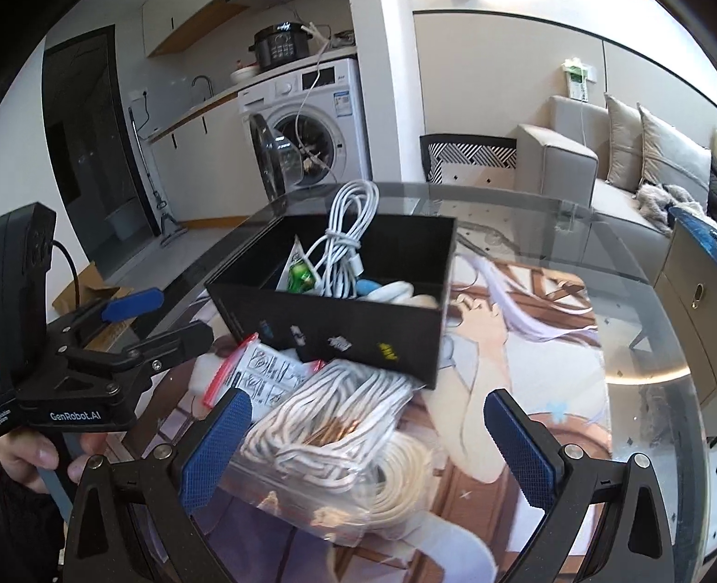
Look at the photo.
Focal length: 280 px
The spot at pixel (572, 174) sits 601 mm from the camera.
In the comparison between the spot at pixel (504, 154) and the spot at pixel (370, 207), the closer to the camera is the spot at pixel (370, 207).
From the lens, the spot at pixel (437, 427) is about 160 mm away.
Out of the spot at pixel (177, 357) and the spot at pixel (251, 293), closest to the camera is the spot at pixel (177, 357).
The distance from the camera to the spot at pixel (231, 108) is 1199 mm.
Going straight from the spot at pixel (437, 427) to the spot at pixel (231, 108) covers 1694 mm.
